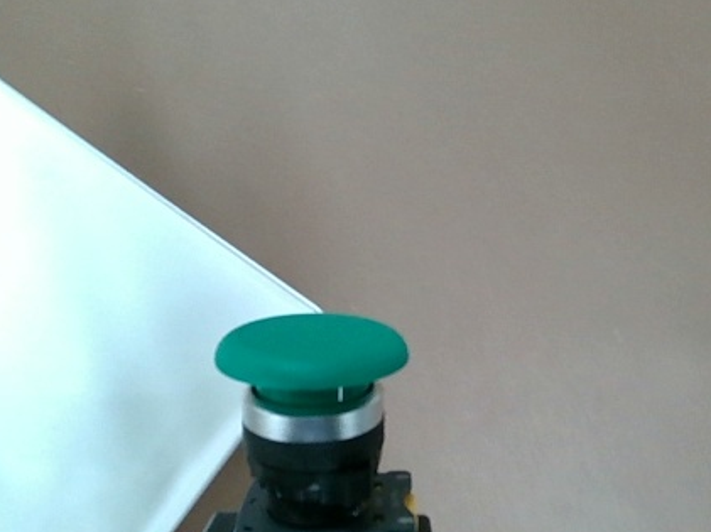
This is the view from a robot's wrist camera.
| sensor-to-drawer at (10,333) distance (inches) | 14.2 |
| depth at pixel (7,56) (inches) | 19.1 |
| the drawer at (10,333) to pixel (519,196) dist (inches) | 12.4 |
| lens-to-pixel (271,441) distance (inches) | 5.0 |
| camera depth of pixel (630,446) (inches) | 15.1 |
